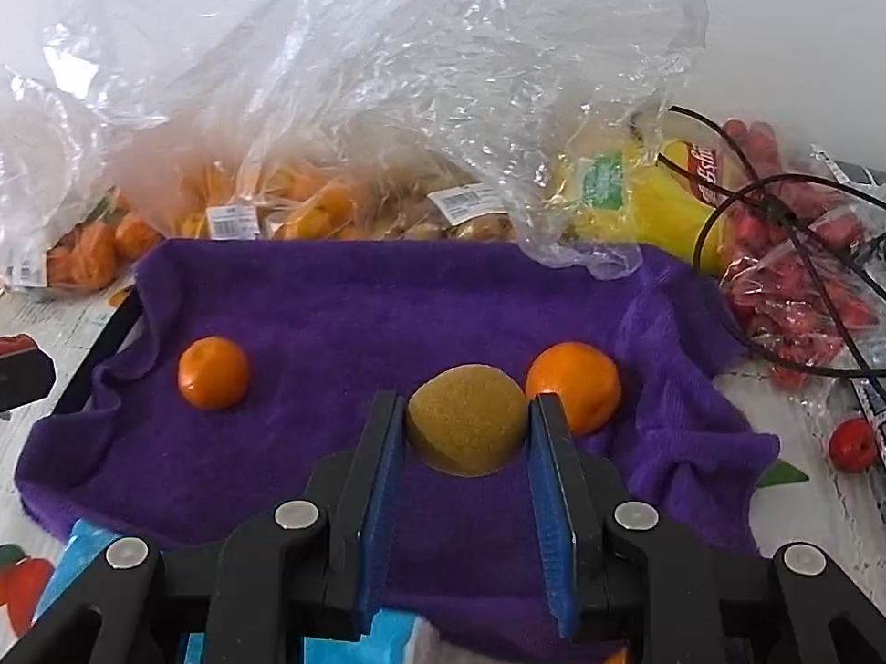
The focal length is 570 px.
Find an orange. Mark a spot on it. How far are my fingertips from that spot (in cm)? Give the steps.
Where the fingertips would meet: pixel (471, 422), depth ≈ 12.9 cm
Orange: pixel (574, 372), depth ≈ 24.4 cm
Forward = object depth − fingertip depth = 24.4 − 12.9 = 11.5 cm
Right of the fingertips ≈ 4.7 cm
Down from the fingertips ≈ 1.0 cm
Total distance = √(forward² + right² + down²) = √(11.5² + 4.7² + 1.0²) = 12.5 cm
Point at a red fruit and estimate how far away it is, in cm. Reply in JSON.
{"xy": [853, 451], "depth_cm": 21.4}
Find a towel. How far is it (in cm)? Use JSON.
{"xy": [330, 323], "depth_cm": 33.2}
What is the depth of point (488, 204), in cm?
34.6
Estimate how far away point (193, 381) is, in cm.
26.9
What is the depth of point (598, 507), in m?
0.078
